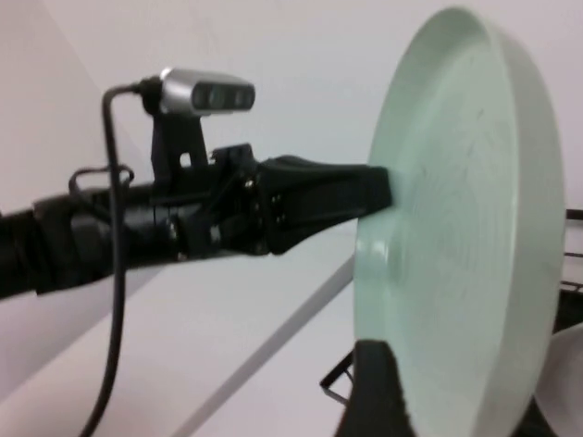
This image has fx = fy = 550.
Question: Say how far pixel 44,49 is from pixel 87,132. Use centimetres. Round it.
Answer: 16

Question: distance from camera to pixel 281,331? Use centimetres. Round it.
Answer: 75

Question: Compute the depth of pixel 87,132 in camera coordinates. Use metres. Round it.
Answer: 1.08

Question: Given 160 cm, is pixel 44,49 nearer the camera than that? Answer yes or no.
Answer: yes

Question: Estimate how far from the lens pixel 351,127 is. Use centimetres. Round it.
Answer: 75

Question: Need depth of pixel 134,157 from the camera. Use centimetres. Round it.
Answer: 112

